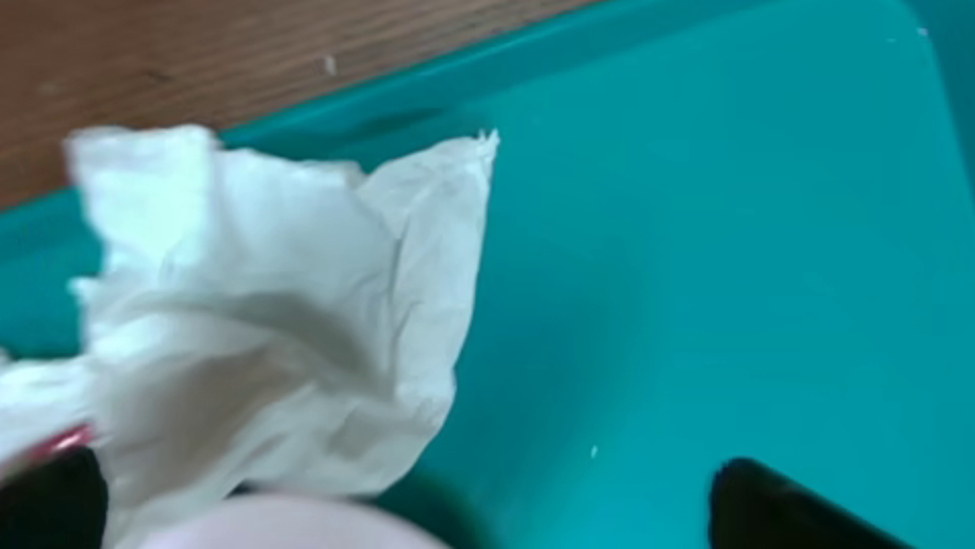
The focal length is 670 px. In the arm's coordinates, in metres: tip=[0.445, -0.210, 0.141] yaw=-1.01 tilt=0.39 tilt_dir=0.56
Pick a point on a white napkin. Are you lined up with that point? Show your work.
White napkin: pixel (276, 305)
Where the gripper would land: (410, 329)
Gap right in the image ≈ -0.045 m
Gap up in the image ≈ 0.008 m
Image right, in the arm's axes = (cos(yaw), sin(yaw)) = (cos(-1.01), sin(-1.01)) = (0.532, -0.847)
Image up, in the arm's axes = (-sin(yaw), cos(yaw)) = (0.847, 0.532)
Move = gap right × image right + gap up × image up = -0.045 × (0.532, -0.847) + 0.008 × (0.847, 0.532) = (-0.017, 0.042) m
Target = tip + move = (0.445, -0.210) + (-0.017, 0.042) = (0.428, -0.168) m
Length of the move = √((-0.017)² + 0.042²) = 0.045 m
Lined up (within 0.02 m)? 0.045 ≥ 0.02, so no
